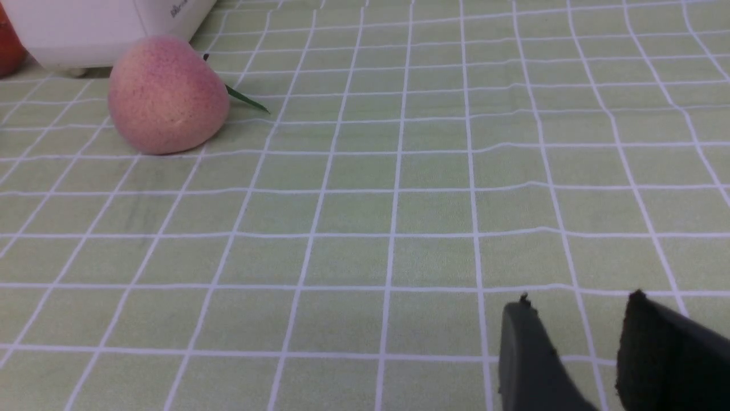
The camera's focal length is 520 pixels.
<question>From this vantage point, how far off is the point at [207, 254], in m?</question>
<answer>0.303 metres</answer>
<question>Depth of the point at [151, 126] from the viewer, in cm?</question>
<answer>34.5 centimetres</answer>
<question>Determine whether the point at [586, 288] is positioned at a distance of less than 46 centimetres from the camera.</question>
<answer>yes</answer>
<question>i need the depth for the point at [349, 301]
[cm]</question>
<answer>27.0 centimetres</answer>
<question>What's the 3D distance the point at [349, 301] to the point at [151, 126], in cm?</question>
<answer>18.6 centimetres</answer>
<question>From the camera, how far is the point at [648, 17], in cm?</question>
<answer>45.8 centimetres</answer>
